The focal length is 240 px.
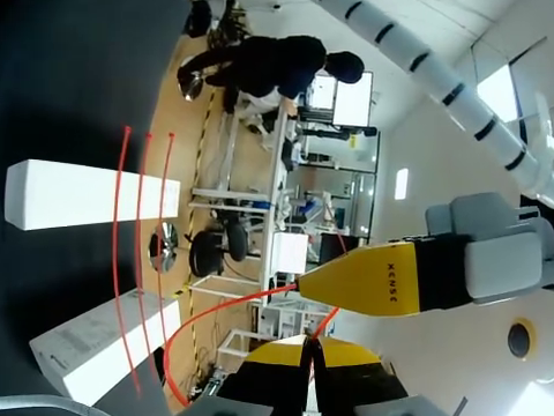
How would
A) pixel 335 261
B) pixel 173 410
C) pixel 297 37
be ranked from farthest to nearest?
pixel 173 410 > pixel 297 37 > pixel 335 261

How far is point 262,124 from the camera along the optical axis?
301.9 cm

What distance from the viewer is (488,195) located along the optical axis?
0.239 feet

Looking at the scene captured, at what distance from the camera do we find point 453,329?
1.777 metres

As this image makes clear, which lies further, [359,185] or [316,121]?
[359,185]

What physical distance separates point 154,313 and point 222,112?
2.348m

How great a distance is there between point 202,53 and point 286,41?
531 mm

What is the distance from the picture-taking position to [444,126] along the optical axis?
261.5 centimetres

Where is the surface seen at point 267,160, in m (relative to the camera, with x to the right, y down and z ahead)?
(-0.193, -0.886, 4.461)

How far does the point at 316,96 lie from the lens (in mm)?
2222

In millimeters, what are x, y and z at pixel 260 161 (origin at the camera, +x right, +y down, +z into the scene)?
(-292, -787, 4060)

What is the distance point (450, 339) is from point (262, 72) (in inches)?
114.23

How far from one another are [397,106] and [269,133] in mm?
2639

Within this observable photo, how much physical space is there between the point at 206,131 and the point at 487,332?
3045mm

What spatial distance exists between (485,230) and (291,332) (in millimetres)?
4870

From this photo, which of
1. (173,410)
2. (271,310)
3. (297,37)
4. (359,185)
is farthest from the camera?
(359,185)

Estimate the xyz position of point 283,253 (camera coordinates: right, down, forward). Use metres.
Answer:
(0.053, 0.398, 2.113)

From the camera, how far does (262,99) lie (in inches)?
68.09

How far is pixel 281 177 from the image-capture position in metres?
1.963

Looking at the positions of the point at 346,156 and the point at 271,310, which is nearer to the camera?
the point at 271,310

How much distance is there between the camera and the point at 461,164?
2179mm

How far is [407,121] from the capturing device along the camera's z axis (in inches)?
164.08

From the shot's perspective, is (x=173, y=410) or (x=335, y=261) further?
(x=173, y=410)
